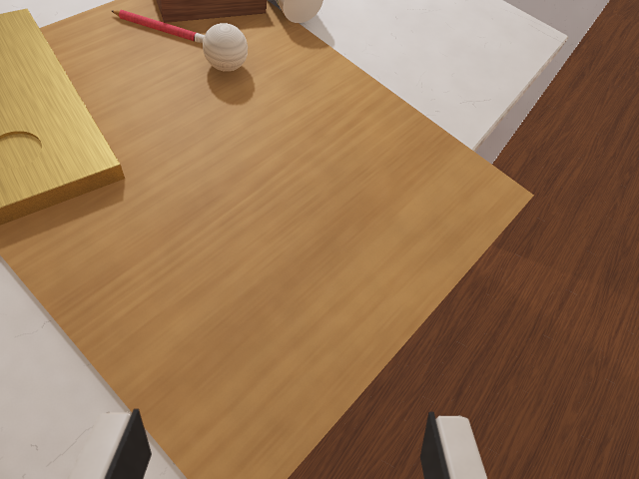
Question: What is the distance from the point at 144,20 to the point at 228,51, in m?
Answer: 0.111

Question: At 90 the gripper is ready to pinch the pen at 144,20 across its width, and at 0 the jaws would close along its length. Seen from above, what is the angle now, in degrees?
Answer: 15

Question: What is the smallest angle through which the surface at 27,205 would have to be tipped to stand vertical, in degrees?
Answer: 0

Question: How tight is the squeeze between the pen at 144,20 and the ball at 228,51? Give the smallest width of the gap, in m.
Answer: 0.019

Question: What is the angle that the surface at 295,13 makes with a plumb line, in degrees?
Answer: 0

